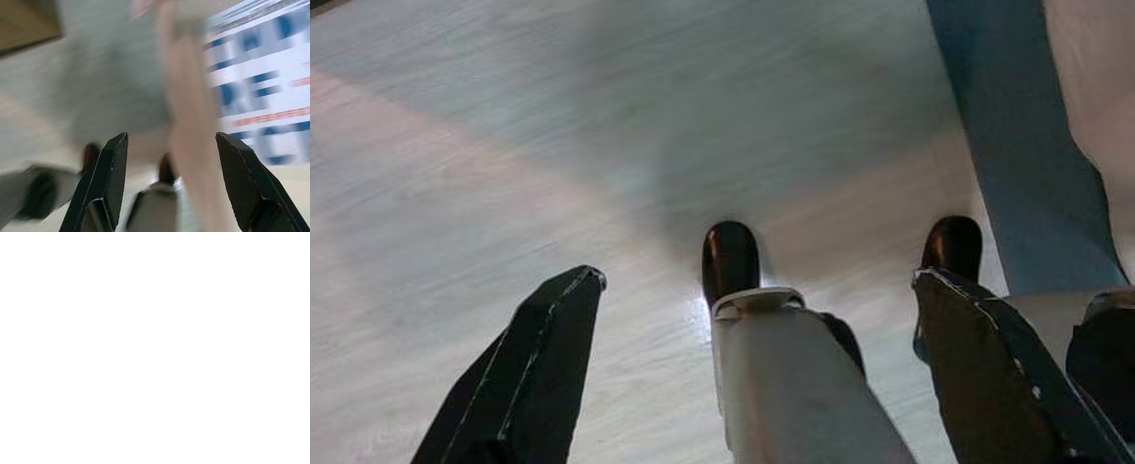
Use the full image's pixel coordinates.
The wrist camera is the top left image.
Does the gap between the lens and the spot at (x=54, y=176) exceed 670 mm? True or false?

False.

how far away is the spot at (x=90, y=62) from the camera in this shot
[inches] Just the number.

30.2

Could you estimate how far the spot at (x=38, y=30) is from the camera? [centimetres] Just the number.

71.7

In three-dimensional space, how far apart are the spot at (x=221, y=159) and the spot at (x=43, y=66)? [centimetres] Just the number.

86.0

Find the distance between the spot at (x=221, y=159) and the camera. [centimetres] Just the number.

10.5

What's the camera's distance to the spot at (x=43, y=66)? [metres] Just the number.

0.784

